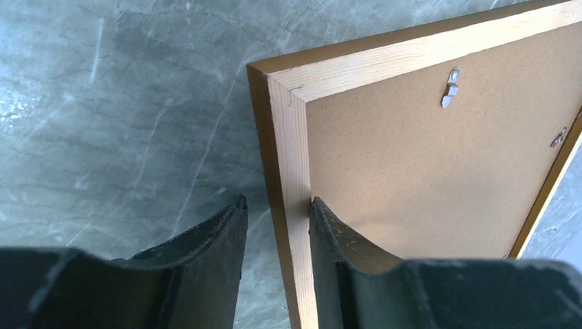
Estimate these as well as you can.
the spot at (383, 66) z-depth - 0.129 m.
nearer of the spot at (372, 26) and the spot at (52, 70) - The spot at (52, 70).
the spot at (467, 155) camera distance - 0.220 m.
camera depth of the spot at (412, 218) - 0.225 m.
